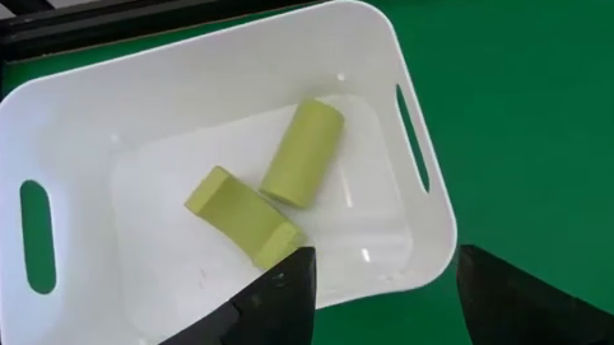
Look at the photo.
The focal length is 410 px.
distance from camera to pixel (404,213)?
24.6 cm
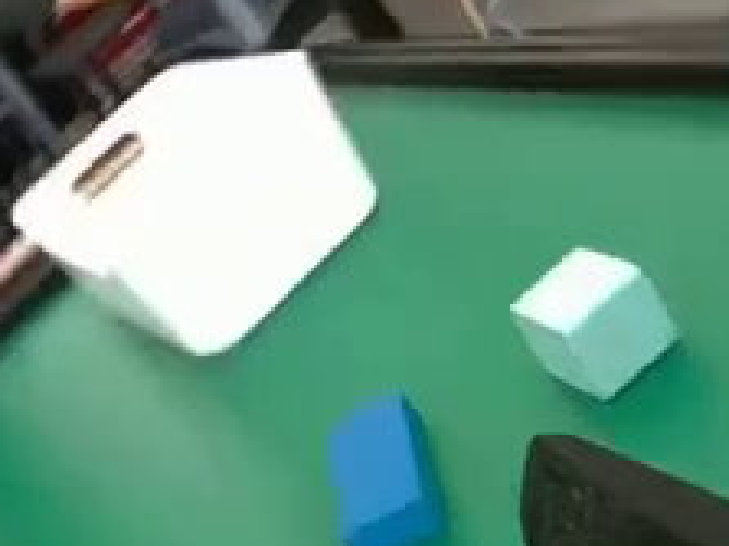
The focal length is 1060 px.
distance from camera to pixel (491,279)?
43.3 cm
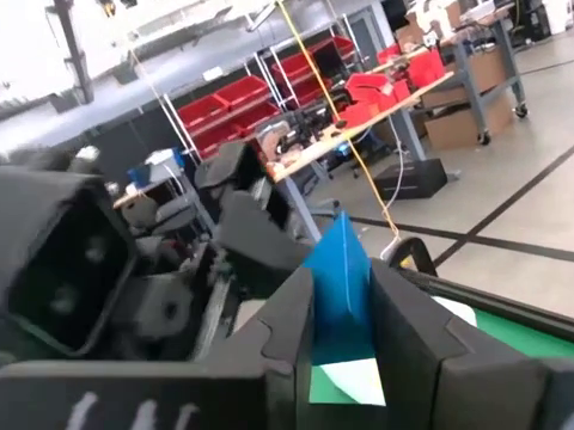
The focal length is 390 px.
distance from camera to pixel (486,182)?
268.5 cm
